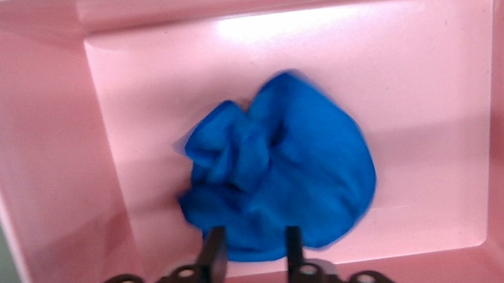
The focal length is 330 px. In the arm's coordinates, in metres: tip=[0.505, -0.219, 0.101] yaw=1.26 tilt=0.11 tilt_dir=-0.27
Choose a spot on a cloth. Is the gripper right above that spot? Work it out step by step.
Cloth: at (287, 161)
Spot straight below the gripper: (260, 184)
Offset right in the image: about 0.019 m
Offset up in the image: about 0.016 m
Image right, in the arm's axes = (cos(yaw), sin(yaw)) = (cos(1.26), sin(1.26)) = (0.306, 0.952)
Image up, in the arm's axes = (-sin(yaw), cos(yaw)) = (-0.952, 0.306)
Move = offset right * image right + offset up * image up = 0.019 * (0.306, 0.952) + 0.016 * (-0.952, 0.306) = (-0.009, 0.023) m
Target = tip + move = (0.505, -0.219) + (-0.009, 0.023) = (0.496, -0.196) m
Length of the move = sqrt((-0.009)^2 + 0.023^2) = 0.025 m
Lined up (within 0.02 m)? 0.025 >= 0.02, so no
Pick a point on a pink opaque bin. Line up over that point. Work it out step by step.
Pink opaque bin: at (422, 32)
Spot straight below the gripper: (260, 184)
Offset right in the image: about 0.120 m
Offset up in the image: about 0.106 m
Image right, in the arm's axes = (cos(yaw), sin(yaw)) = (cos(1.26), sin(1.26)) = (0.306, 0.952)
Image up, in the arm's axes = (-sin(yaw), cos(yaw)) = (-0.952, 0.306)
Move = offset right * image right + offset up * image up = 0.120 * (0.306, 0.952) + 0.106 * (-0.952, 0.306) = (-0.064, 0.147) m
Target = tip + move = (0.505, -0.219) + (-0.064, 0.147) = (0.441, -0.072) m
Length of the move = sqrt((-0.064)^2 + 0.147^2) = 0.160 m
Lined up to begin with (within 0.02 m)? 0.160 >= 0.02, so no
